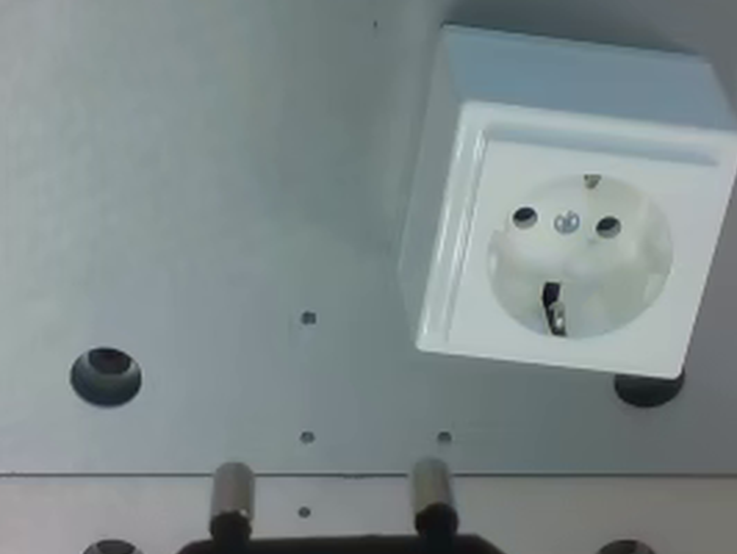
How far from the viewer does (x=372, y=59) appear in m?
0.394

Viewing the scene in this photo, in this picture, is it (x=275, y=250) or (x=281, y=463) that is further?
(x=281, y=463)

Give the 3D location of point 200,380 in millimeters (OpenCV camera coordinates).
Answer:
(-43, 27, 434)

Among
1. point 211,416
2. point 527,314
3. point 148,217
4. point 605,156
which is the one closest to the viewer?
point 605,156

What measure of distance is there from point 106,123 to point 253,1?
0.046 metres

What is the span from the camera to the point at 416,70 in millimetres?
396

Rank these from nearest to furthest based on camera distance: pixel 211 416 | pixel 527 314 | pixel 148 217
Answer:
pixel 527 314 → pixel 148 217 → pixel 211 416

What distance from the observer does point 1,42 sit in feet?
1.269

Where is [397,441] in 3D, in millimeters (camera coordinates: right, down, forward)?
(8, 44, 445)

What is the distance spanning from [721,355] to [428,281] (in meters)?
0.103

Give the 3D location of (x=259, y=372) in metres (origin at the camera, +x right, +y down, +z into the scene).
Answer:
(-0.028, 0.025, 0.434)

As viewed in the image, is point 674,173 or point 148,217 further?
point 148,217

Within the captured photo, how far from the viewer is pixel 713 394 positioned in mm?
443

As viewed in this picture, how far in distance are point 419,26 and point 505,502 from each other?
0.138 m

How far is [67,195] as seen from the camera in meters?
0.406

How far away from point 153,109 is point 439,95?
0.224 ft

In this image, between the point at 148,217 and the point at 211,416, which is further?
the point at 211,416

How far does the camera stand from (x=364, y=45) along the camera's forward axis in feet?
1.287

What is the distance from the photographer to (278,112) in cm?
39.9

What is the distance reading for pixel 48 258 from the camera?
41.4 cm

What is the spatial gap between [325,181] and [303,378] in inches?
2.22

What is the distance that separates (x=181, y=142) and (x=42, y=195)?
3.7cm

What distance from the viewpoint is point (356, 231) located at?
0.415 m
